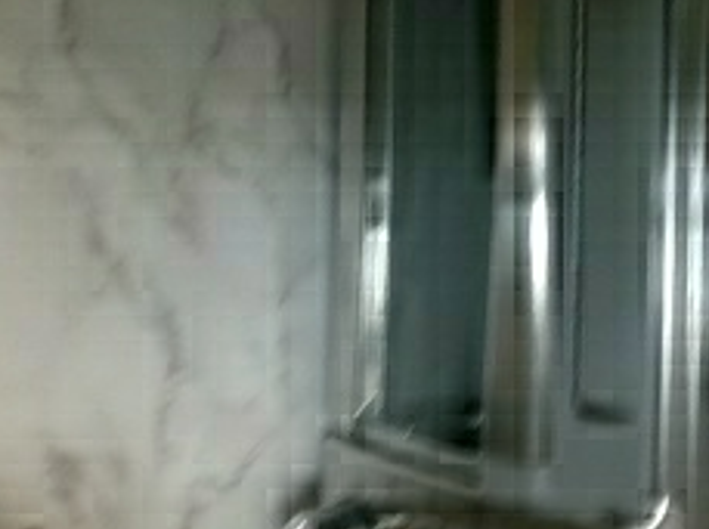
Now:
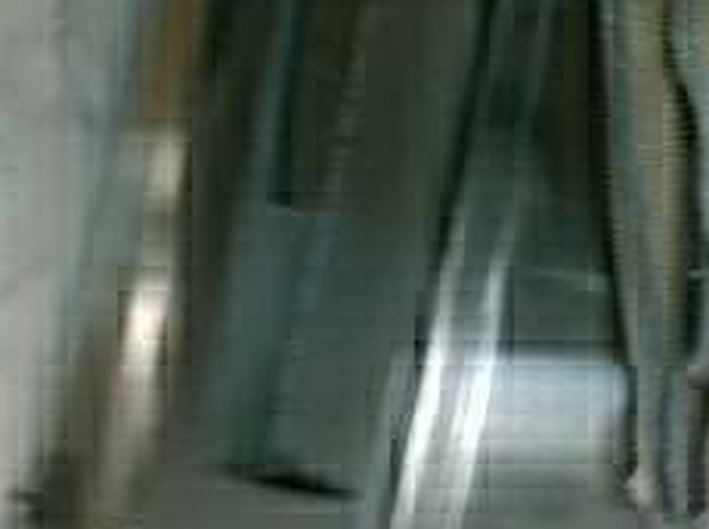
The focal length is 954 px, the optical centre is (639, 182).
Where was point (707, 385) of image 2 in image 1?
out of view
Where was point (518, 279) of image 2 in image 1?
[706, 269]
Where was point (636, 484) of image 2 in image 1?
out of view
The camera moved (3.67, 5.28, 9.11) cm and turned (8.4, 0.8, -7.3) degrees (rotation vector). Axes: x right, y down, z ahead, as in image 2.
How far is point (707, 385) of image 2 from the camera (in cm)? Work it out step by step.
Same point in image 1: out of view, so can't triangulate
Depth ≈ 19.5 cm
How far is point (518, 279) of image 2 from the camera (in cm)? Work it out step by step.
Same point in image 1: (706, 269)
Lens distortion: small
Corrected for the turn = (706, 269) rotated by (-8.4, -0.8, 7.3) degrees = (673, 420)
Disparity in x = 673 - 518 = 155 px
Pixels from centre = 673 - 639 = 34 px
Depth = (focal length × move right - pixels from centre × move ahead) / disparity = (954 × 3.67 - 34 × 9.11) / 155 = (3501.18 - 309.74) / 155 = 3191.44 / 155 = 20.6 cm
